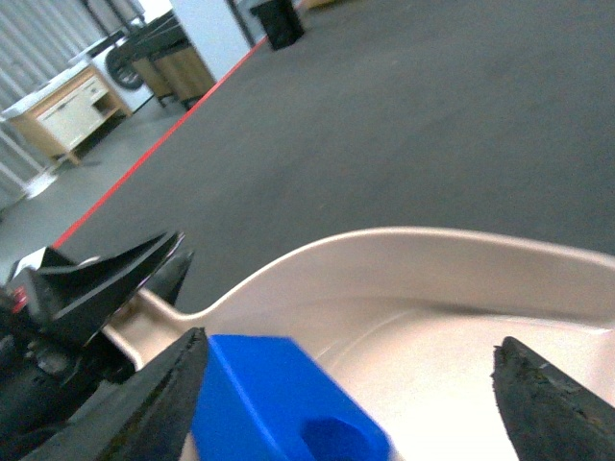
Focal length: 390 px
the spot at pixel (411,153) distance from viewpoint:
561 mm.
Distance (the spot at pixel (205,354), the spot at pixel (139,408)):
31 mm.
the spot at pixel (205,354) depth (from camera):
100 mm.
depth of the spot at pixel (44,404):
194 mm.
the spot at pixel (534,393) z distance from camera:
80 mm.
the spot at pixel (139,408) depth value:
70 mm.
